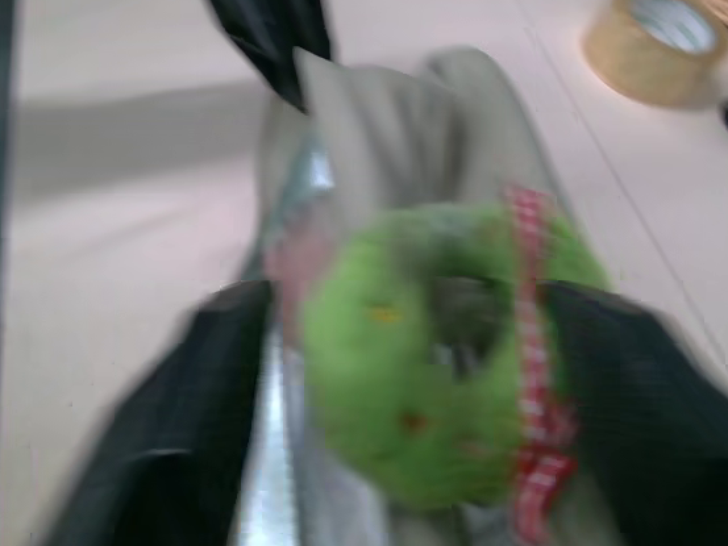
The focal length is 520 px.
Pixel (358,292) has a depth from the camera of 9.1 centimetres.
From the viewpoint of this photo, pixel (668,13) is 40.4 centimetres away.
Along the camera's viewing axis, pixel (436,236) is 10.6 centimetres out.
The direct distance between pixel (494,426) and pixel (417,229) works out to 4.0 centimetres.
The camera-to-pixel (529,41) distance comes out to 41.0 centimetres.
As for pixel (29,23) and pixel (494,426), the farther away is pixel (29,23).
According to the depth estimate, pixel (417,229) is 10.5 centimetres from the camera.
